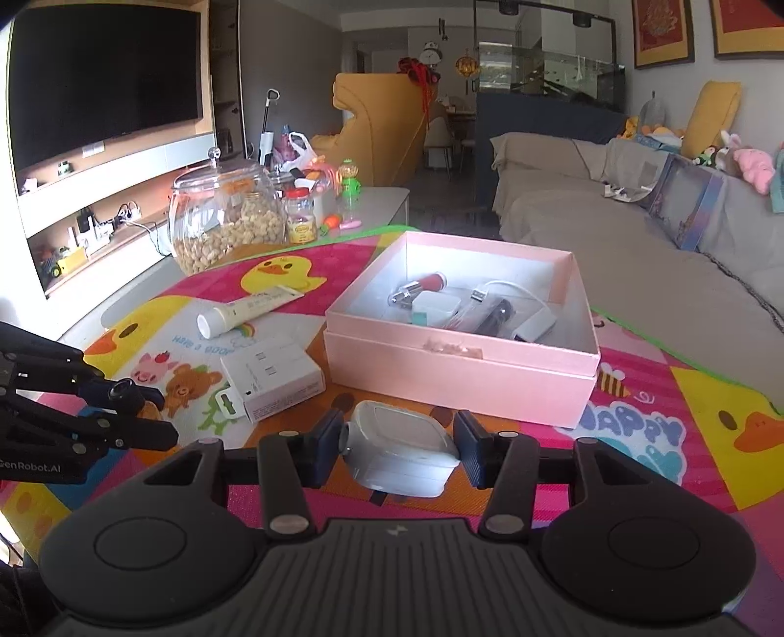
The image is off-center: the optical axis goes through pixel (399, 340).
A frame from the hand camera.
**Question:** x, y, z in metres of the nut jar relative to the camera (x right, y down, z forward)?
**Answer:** -0.366, -0.223, 0.685

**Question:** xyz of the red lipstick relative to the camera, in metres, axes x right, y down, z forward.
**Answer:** 0.029, -0.047, 0.400

